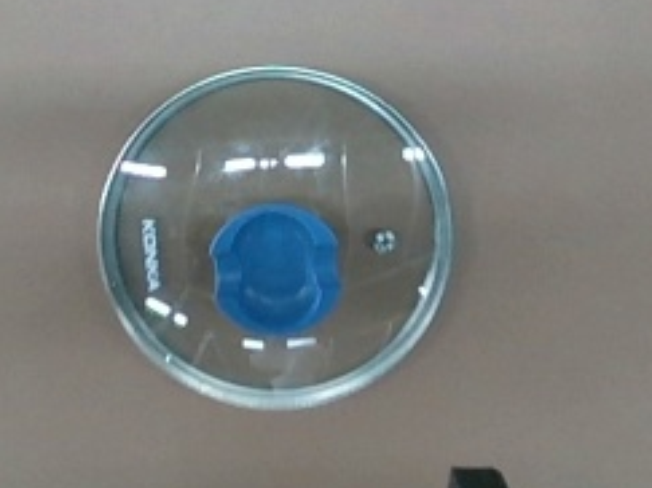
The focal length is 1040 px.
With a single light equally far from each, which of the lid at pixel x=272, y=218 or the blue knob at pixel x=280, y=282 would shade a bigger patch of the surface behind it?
The lid
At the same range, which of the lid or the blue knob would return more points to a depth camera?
The lid
